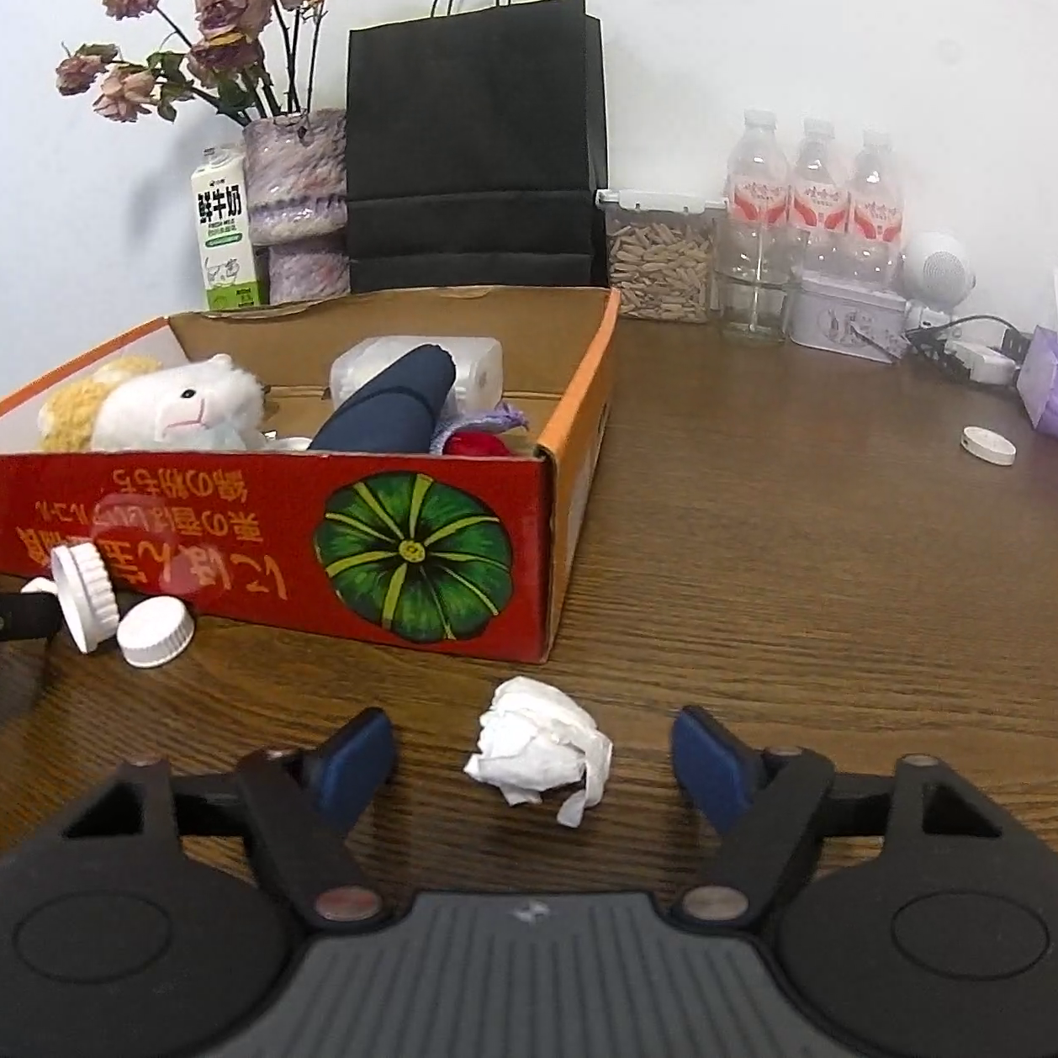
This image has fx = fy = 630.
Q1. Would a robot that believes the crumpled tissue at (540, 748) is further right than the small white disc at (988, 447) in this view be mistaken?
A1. Yes.

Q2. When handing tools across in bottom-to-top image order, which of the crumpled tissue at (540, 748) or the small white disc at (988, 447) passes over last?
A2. The small white disc.

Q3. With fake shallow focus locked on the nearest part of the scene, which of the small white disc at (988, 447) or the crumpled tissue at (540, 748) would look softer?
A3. The small white disc.

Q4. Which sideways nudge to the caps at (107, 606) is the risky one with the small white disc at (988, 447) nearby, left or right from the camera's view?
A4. Right.

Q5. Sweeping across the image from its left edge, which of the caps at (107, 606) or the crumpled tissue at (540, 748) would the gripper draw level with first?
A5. The caps.

